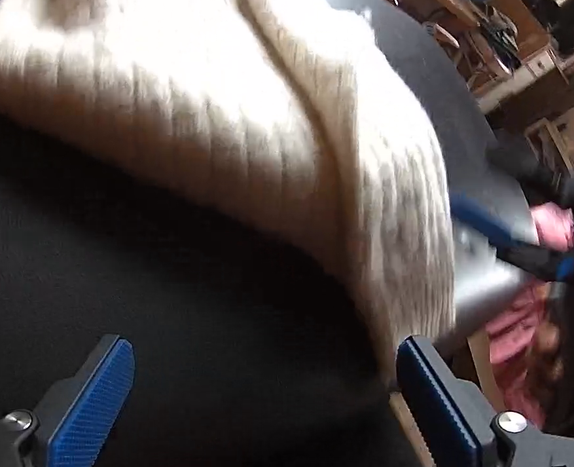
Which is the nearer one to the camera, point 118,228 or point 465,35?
point 118,228

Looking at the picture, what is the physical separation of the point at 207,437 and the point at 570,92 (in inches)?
118.52

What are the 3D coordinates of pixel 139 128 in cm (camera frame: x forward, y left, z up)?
(18.7, 7.3, 5.2)

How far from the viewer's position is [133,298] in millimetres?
188

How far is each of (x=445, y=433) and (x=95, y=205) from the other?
18.5cm

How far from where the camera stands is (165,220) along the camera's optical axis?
21.3 centimetres

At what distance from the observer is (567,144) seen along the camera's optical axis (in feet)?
7.293

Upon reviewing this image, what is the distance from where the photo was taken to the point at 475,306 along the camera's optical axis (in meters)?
0.388

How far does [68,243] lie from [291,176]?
0.122m

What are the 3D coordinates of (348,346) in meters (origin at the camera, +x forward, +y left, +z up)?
(0.263, -0.042, -0.076)

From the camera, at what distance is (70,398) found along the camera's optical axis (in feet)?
0.264

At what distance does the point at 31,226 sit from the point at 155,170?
0.236ft

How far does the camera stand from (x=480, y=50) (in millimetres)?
1503

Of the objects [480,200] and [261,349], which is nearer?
[261,349]

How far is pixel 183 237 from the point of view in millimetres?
217

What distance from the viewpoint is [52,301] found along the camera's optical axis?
16.2 centimetres

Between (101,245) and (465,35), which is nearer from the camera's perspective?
(101,245)

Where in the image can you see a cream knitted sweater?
(169, 52)
